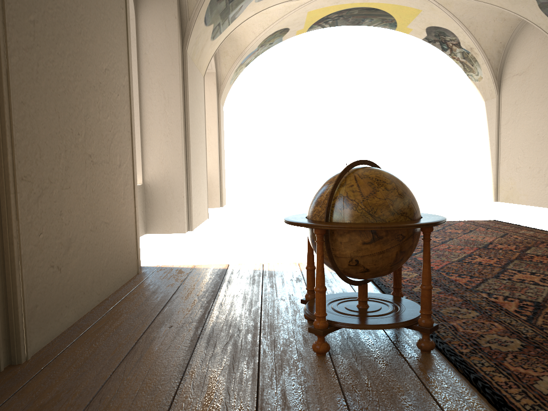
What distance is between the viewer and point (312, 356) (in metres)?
3.51

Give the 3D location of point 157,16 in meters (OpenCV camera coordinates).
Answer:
(-2.56, -4.36, 10.43)

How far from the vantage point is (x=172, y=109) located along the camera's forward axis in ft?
34.8

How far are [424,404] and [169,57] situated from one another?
957 centimetres

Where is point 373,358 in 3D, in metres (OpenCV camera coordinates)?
(0.72, 1.04, 3.43)

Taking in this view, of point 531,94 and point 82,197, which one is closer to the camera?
point 82,197

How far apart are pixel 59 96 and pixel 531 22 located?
15146 millimetres

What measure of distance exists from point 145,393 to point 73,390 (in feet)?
1.55

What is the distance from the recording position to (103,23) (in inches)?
211

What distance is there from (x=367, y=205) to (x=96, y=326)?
2662 mm

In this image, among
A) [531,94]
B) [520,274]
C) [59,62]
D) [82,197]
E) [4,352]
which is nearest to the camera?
[4,352]

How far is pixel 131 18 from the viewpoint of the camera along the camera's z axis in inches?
407

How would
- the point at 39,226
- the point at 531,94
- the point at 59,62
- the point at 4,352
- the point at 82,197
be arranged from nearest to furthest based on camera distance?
the point at 4,352
the point at 39,226
the point at 59,62
the point at 82,197
the point at 531,94

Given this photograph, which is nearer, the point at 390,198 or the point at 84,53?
the point at 390,198

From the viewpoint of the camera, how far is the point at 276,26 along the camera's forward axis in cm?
1754

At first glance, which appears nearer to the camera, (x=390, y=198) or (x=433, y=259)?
(x=390, y=198)

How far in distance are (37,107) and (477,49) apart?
1817 centimetres

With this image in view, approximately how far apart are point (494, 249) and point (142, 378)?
651 centimetres

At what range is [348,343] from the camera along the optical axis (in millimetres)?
3741

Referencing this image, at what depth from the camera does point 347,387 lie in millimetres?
2975

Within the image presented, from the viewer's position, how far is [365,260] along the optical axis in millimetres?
3483

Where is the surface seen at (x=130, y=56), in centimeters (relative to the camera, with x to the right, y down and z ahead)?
(-203, -225, 674)

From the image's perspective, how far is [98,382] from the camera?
3111 millimetres
